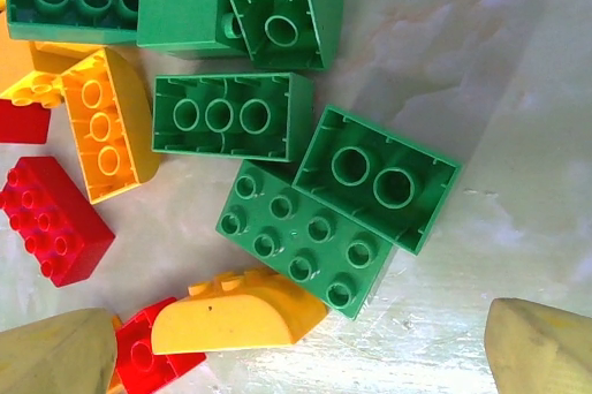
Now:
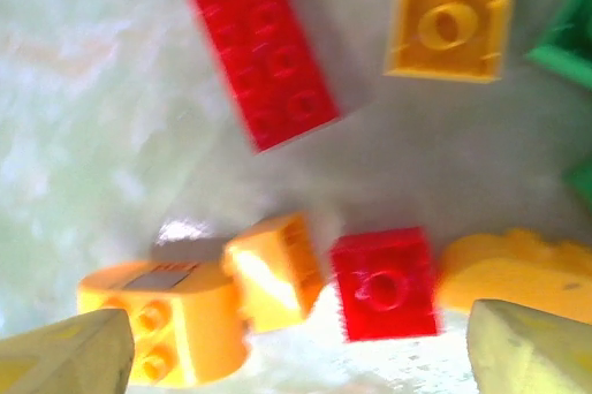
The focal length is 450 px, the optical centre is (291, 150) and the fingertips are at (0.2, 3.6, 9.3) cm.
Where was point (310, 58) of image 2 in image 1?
[58, 211]
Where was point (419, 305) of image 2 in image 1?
[161, 359]
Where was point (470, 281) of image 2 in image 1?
[160, 332]
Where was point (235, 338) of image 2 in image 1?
out of view
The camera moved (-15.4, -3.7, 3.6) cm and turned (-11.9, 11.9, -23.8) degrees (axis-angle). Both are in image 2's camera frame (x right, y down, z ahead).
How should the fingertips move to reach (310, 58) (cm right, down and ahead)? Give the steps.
Match in image 1: (58, 211)
Lens distortion: small
With the camera's turn undone = (58, 211) rotated by (11.9, -11.9, 23.8) degrees = (-65, -16)
Parallax in x = -65 − 310 = -375 px
Pixels from centre = -65 − 291 = -356 px
Depth = (focal length × move right − pixels from centre × move ahead) ÷ parallax = (450 × (-15.4) − (-356) × 3.6) ÷ (-375) = (-6930 − (-1281.6)) ÷ (-375) = -5648.4 ÷ (-375) = 15.1 cm
Right of the camera = (x − centre x) × depth ÷ focal length = (310 − 291) × 15.1 ÷ 450 = 0.6 cm
Down from the camera = (y − centre y) × depth ÷ focal length = (58 − 150) × 15.1 ÷ 450 = -3.1 cm
From the fingertips = (right, down, depth) − fingertips = (0.6, -3.1, 15.1) − (0.2, 3.6, 9.3) = (0.4, -6.7, 5.8) cm
Would closing now pinch that exact spot? no
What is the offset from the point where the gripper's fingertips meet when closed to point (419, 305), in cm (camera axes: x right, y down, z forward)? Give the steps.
Match in image 1: (161, 359)
Lens distortion: small
With the camera's turn undone = (161, 359) rotated by (11.9, -11.9, 23.8) degrees = (6, 181)
Parallax in x = 6 − 419 = -413 px
Pixels from centre = 6 − 291 = -285 px
Depth = (focal length × move right − pixels from centre × move ahead) ÷ parallax = (450 × (-15.4) − (-285) × 3.6) ÷ (-413) = (-6930 − (-1026)) ÷ (-413) = -5904 ÷ (-413) = 14.3 cm
Right of the camera = (x − centre x) × depth ÷ focal length = (419 − 291) × 14.3 ÷ 450 = 4.1 cm
Down from the camera = (y − centre y) × depth ÷ focal length = (305 − 150) × 14.3 ÷ 450 = 4.9 cm
From the fingertips = (right, down, depth) − fingertips = (4.1, 4.9, 14.3) − (0.2, 3.6, 9.3) = (3.9, 1.3, 5.0) cm
Would closing now pinch that exact spot? no
